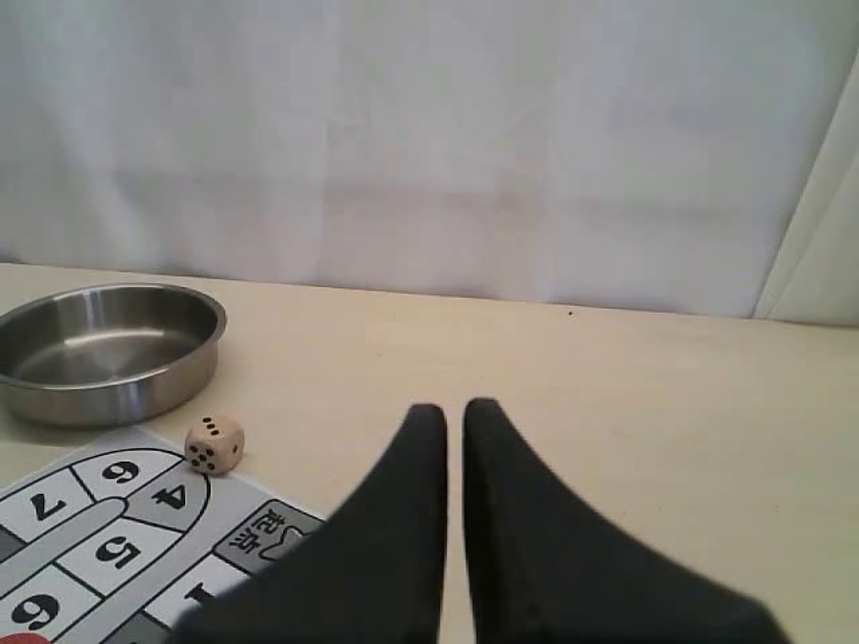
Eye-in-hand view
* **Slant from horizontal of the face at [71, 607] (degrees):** 1
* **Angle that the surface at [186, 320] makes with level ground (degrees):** 70
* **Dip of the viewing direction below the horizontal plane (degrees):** 26
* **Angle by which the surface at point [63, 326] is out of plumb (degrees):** 21
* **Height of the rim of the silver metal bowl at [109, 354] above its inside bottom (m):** 0.044
